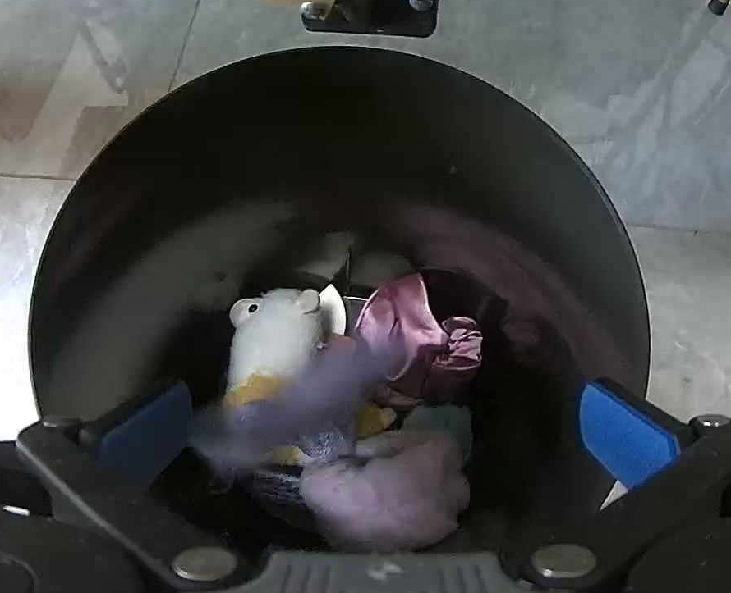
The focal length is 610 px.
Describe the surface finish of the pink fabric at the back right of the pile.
Shiny, satiny and wrinkled
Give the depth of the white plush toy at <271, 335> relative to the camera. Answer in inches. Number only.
15.7
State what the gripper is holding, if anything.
Nothing; the jaws are open
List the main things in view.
Black bin, white plush toy, shiny pink fabric, fluffy pale pink item, blurry purple-grey item, blue-padded gripper, grey tiled floor
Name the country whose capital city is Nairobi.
Kenya
